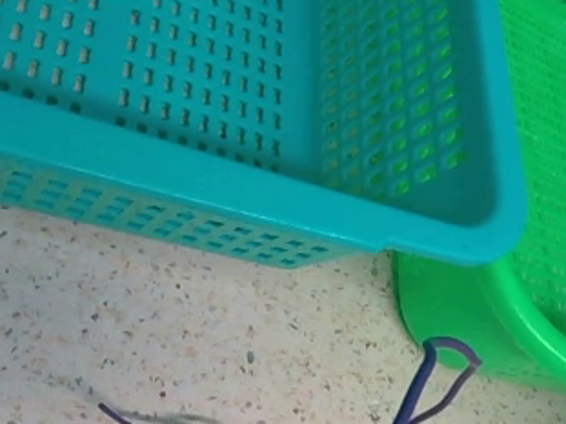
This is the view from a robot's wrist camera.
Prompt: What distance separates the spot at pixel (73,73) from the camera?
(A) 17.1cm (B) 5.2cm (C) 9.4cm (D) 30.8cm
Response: D

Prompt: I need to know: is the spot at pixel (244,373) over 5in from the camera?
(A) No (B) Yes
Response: B

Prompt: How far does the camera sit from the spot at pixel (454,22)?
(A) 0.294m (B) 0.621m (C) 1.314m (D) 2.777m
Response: A

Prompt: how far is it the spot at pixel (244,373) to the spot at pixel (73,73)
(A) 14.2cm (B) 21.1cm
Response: A

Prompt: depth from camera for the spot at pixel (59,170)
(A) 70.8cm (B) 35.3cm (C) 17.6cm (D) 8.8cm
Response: C

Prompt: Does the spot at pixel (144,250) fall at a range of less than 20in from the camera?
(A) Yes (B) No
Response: A

